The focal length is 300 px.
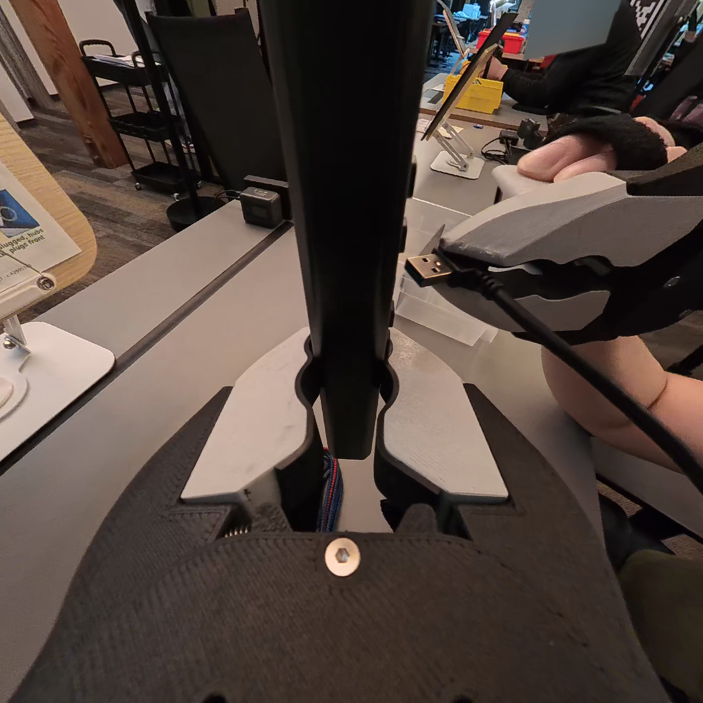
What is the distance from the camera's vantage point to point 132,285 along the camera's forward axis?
18.92 inches

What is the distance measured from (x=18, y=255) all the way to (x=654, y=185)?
0.424 metres

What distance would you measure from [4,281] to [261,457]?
342mm

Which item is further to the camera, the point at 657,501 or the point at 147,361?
the point at 657,501

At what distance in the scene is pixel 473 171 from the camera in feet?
3.362

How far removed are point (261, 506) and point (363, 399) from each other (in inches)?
2.11

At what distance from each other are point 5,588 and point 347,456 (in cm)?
32.8

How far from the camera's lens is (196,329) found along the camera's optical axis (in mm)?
432

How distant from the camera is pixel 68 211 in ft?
0.960

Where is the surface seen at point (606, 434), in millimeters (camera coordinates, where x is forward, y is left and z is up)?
(349, -300, -98)

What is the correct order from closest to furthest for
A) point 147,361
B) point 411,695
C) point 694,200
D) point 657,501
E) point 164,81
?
point 411,695 < point 694,200 < point 147,361 < point 657,501 < point 164,81

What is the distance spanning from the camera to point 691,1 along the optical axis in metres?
1.072

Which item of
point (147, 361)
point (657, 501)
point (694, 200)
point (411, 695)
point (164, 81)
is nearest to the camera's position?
point (411, 695)

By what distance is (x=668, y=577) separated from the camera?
33.2 cm

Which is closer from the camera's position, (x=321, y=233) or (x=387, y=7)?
(x=387, y=7)

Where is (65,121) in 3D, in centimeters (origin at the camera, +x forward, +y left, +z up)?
(292.5, 283.1, 227.8)

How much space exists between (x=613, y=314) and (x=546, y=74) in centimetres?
209.5

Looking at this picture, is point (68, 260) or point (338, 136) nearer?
point (338, 136)

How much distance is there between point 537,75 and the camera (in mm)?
1520

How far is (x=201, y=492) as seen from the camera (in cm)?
6.4

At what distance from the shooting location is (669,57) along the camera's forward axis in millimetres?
3097

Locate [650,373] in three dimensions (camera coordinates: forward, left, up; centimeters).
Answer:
(30.8, -31.1, -2.3)
